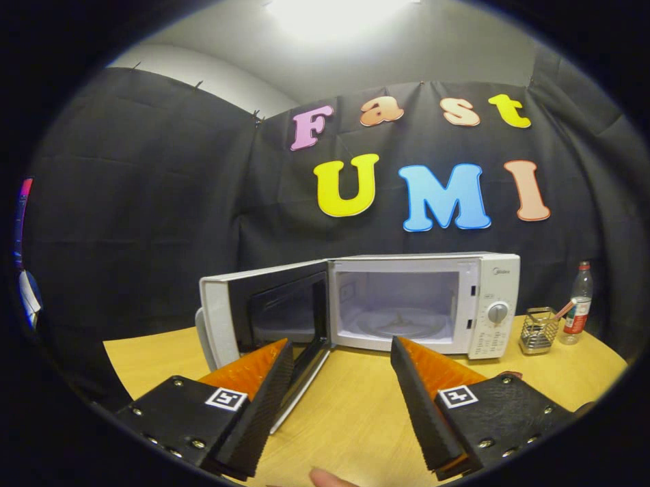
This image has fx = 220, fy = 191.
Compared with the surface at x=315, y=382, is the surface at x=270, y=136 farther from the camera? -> yes
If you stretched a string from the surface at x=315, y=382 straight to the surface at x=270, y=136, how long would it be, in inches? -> 53.6 inches or so.
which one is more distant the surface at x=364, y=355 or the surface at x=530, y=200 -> Looks like the surface at x=530, y=200.
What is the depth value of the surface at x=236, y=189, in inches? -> Close to 44.0 inches.
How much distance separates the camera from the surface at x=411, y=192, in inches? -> 31.3 inches from the camera.
